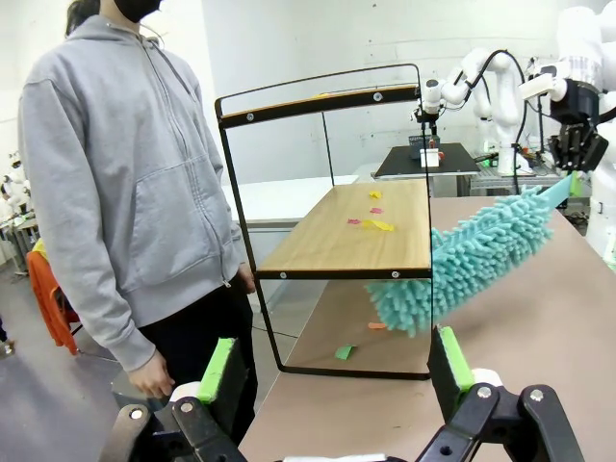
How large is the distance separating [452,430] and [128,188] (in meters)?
0.572

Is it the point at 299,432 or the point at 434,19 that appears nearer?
the point at 299,432

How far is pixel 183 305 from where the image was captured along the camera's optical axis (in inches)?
23.98

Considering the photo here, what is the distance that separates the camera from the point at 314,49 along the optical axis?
303.8 centimetres

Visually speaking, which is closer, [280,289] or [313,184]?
[313,184]

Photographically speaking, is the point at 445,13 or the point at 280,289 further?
the point at 445,13

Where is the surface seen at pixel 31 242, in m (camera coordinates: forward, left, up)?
(3.151, 3.242, -0.061)

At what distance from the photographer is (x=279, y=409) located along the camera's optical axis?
390 millimetres

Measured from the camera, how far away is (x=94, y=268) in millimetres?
460

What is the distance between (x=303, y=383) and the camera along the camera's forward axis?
430mm

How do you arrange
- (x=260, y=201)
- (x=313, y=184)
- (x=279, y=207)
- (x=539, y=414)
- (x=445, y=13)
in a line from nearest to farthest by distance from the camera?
(x=539, y=414) < (x=279, y=207) < (x=260, y=201) < (x=313, y=184) < (x=445, y=13)

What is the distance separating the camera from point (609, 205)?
2.297ft

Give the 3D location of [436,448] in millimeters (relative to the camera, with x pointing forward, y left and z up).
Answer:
(70, -31, -51)

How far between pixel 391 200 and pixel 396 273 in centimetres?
24.1

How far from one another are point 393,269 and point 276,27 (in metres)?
2.877

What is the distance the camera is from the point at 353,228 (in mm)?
476

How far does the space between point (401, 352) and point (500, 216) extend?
229 mm

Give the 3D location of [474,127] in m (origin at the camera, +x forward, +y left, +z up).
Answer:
(2.989, -1.586, 1.051)

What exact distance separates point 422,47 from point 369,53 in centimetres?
50.9

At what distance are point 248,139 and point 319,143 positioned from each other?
4.404ft

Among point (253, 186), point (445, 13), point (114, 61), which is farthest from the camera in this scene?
point (445, 13)

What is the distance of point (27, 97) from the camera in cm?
38.0

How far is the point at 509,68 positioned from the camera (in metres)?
1.519
